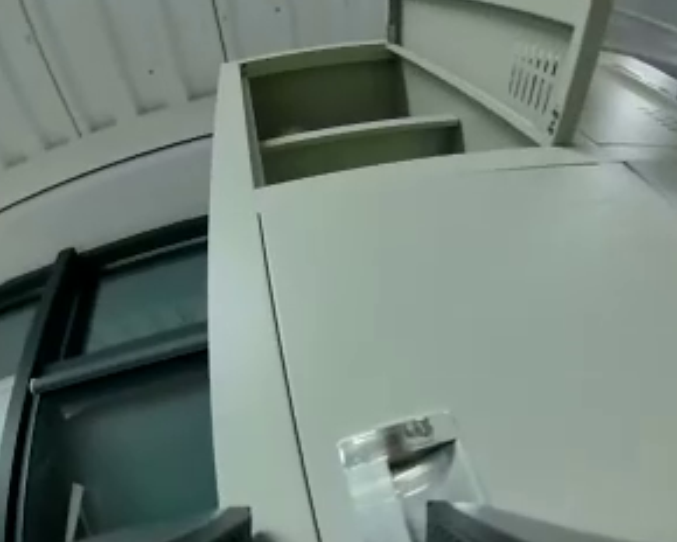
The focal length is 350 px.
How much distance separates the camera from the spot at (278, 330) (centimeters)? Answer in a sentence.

I'd say 14.9 cm.

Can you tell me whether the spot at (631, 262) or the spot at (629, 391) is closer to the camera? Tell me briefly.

The spot at (629, 391), it seems.

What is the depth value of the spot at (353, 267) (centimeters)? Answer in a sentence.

The depth is 17.3 cm.

